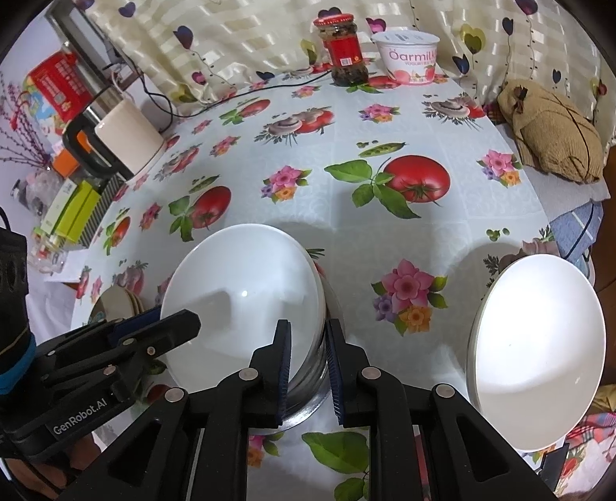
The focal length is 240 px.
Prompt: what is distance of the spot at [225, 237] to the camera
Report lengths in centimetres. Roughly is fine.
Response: 15 cm

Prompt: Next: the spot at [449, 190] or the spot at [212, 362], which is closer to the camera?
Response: the spot at [212, 362]

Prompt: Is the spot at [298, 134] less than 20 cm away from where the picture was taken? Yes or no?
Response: no

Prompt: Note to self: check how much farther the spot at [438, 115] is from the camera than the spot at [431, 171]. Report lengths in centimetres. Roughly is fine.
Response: 4 cm

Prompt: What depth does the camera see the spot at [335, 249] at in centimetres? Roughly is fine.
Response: 20 cm

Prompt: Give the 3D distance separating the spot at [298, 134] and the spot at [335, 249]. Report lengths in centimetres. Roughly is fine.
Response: 19 cm

